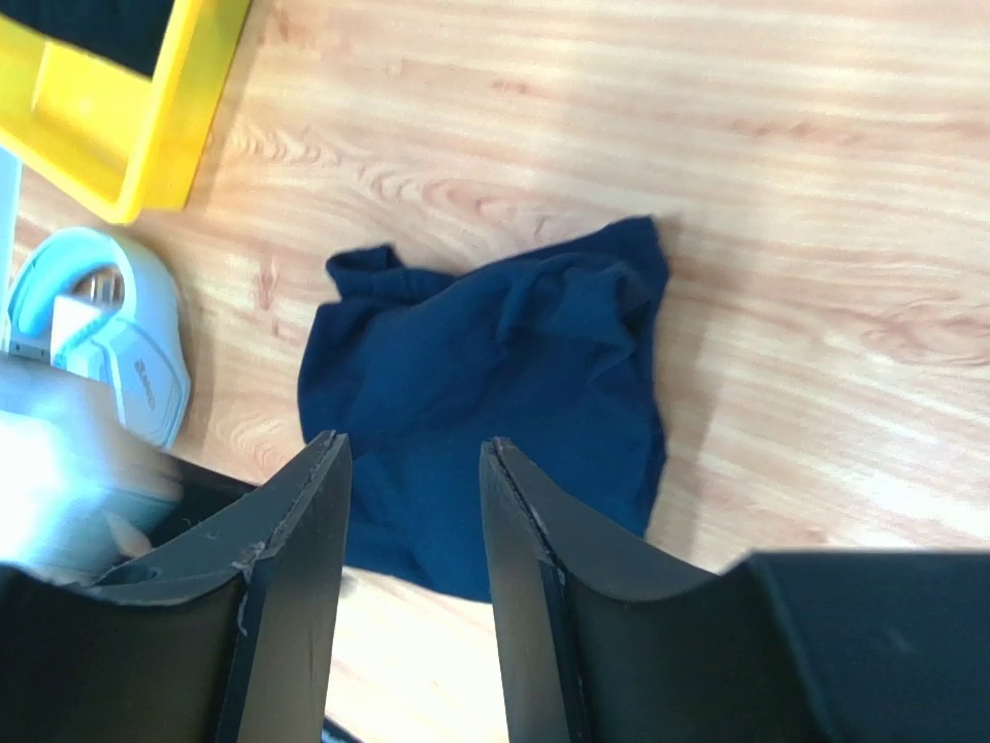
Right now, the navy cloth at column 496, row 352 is 8.6 in from the gripper tips.
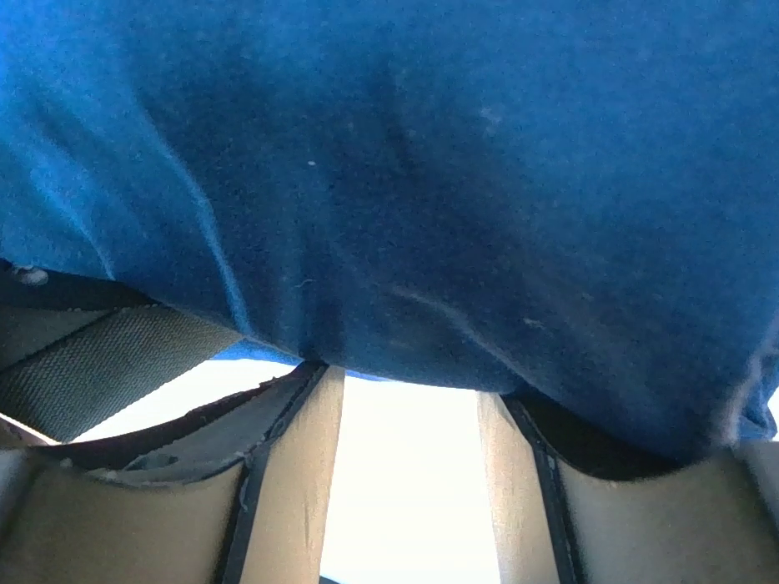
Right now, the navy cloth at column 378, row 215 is 2.4 in from the gripper tips.
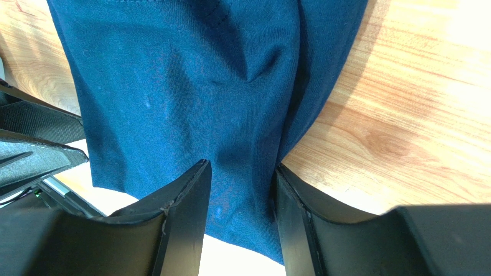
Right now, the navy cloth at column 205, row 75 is 2.2 in from the gripper tips.
